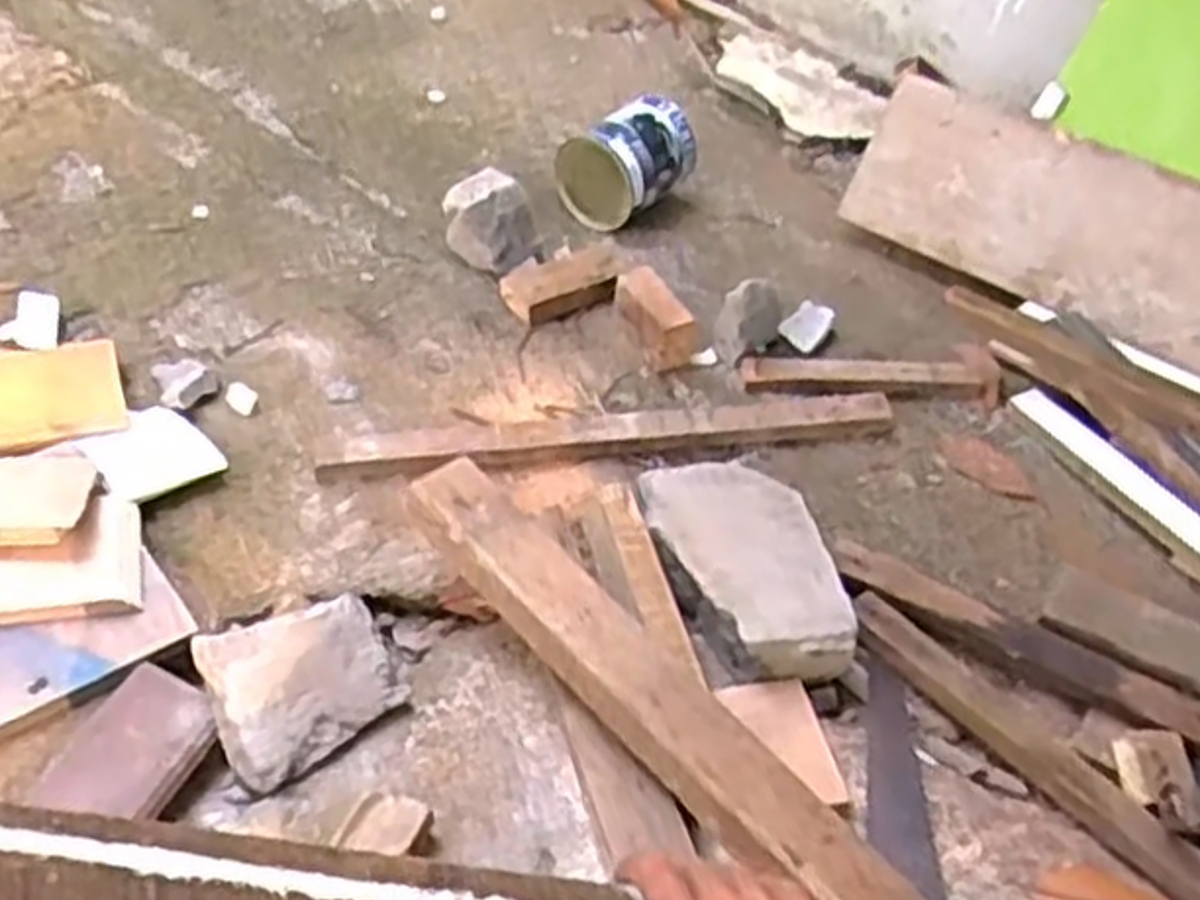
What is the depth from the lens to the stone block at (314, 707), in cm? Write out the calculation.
Edges: (218, 736), (403, 674)
Physical size parallel to the image plane ≈ 14.9 cm
Size in the image = √((403 − 218)² + (736 − 674)²) = 195 px
Focal length ≈ 1250 px
Distance from the camera = focal length × physical size ÷ size in the image = 1250 × 14.9 ÷ 195 = 95.5 cm
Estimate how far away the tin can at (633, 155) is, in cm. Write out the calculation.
Edges: (561, 202), (690, 124)
Physical size parallel to the image plane ≈ 17.1 cm
Size in the image = √((690 − 561)² + (202 − 124)²) = 151 px
Distance from the camera = focal length × physical size ÷ size in the image = 1250 × 17.1 ÷ 151 = 141.6 cm
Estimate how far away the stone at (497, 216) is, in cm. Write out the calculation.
Edges: (464, 178), (511, 270)
Physical size parallel to the image plane ≈ 11.2 cm
Size in the image = √((511 − 464)² + (270 − 178)²) = 103 px
Distance from the camera = focal length × physical size ÷ size in the image = 1250 × 11.2 ÷ 103 = 135.9 cm
